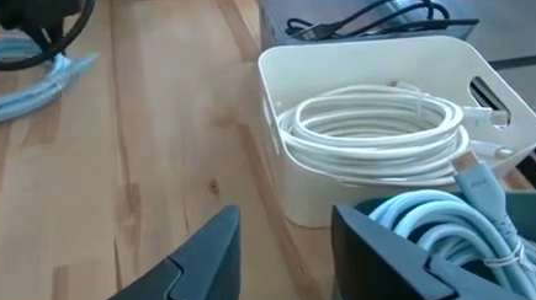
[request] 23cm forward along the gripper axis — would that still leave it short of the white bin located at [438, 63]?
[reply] yes
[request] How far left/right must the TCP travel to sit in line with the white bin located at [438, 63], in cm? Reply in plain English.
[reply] The left-right offset of the white bin located at [438, 63] with respect to the end effector is 15.7cm right.
